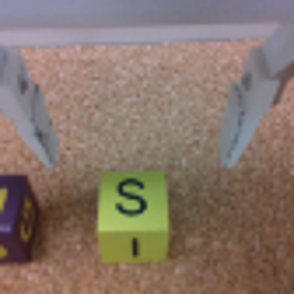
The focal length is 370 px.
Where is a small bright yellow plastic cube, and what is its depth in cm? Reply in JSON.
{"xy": [134, 222], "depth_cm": 17.4}
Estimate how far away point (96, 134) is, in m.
0.256
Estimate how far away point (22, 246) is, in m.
0.185
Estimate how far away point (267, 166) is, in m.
0.239
